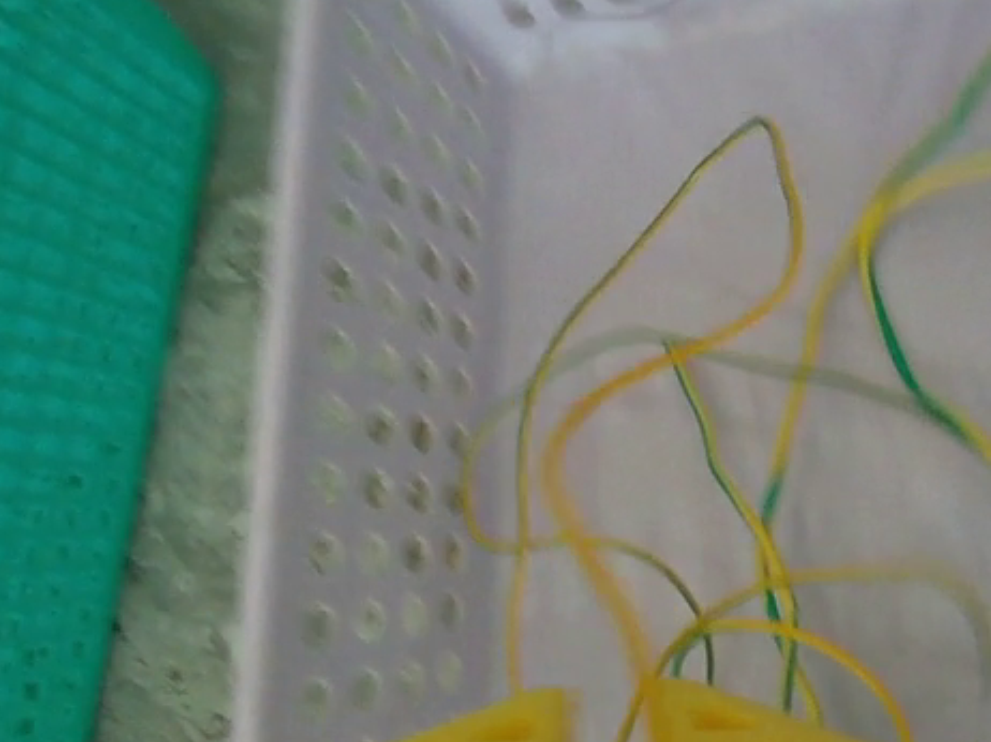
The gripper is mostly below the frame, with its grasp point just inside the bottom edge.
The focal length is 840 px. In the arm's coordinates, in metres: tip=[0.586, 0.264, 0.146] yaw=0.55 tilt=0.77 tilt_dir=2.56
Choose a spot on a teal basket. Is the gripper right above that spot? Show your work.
Teal basket: pixel (65, 104)
Where the gripper would land: (801, 662)
Error right in the image: about -0.181 m
Error up in the image: about 0.154 m
Image right, in the arm's axes = (cos(yaw), sin(yaw)) = (cos(0.55), sin(0.55)) = (0.853, 0.523)
Image up, in the arm's axes = (-sin(yaw), cos(yaw)) = (-0.523, 0.853)
Move = error right * image right + error up * image up = -0.181 * (0.853, 0.523) + 0.154 * (-0.523, 0.853) = (-0.235, 0.037) m
New position = tip + move = (0.586, 0.264) + (-0.235, 0.037) = (0.351, 0.301) m
Distance to move = sqrt((-0.235)^2 + 0.037^2) = 0.238 m
Lined up (within 0.02 m)? 0.238 >= 0.02, so no
